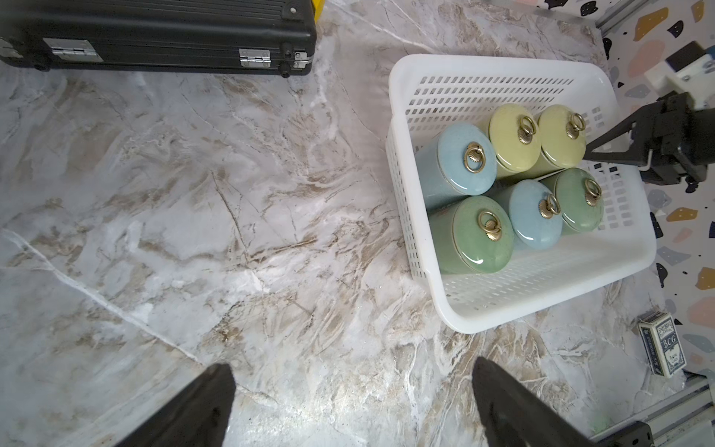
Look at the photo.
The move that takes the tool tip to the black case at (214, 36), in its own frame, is 13.9 centimeters left, 13.8 centimeters up and 24.3 centimeters forward.
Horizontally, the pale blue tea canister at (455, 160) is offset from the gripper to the right.
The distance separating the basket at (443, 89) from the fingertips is 29.6 centimeters.
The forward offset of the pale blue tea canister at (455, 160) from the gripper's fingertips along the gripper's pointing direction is 20.3 centimeters.
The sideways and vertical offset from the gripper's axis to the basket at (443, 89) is 10.2 centimeters right and 9.5 centimeters up.
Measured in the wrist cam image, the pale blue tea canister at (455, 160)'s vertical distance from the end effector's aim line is 3.1 centimeters up.
